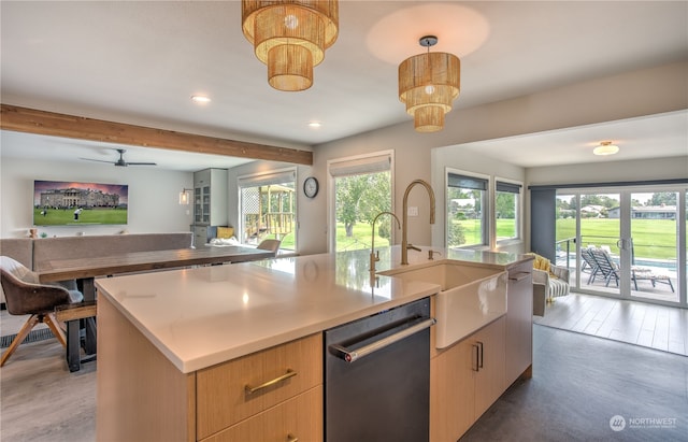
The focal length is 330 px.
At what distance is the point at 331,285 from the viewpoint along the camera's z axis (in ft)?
4.43

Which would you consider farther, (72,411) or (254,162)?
(254,162)

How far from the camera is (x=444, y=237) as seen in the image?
4.16 meters

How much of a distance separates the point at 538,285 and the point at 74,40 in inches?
196

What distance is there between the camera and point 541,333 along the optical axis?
3461 mm

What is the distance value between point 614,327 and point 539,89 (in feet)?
9.31

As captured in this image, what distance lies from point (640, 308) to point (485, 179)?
9.16 feet

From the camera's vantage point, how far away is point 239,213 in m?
7.37

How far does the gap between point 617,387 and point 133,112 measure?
4896mm

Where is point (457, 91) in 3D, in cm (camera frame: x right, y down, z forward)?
(68, -78, 196)

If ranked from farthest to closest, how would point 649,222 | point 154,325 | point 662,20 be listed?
point 649,222
point 662,20
point 154,325

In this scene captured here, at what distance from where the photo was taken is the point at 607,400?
7.10 feet

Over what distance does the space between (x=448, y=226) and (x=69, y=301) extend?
4128mm

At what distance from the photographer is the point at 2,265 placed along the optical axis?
2.51 metres

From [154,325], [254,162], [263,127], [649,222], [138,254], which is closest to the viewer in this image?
[154,325]

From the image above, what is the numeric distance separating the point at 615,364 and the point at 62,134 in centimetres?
547

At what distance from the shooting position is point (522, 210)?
20.6 ft

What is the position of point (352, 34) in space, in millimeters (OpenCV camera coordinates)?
(49, -1131, 1979)

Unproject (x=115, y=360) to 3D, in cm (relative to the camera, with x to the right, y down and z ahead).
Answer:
(-87, 54, 125)

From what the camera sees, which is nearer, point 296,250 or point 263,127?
point 263,127

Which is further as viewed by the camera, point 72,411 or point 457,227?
point 457,227

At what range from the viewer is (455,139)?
3.56 meters

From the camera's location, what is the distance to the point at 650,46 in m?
2.13
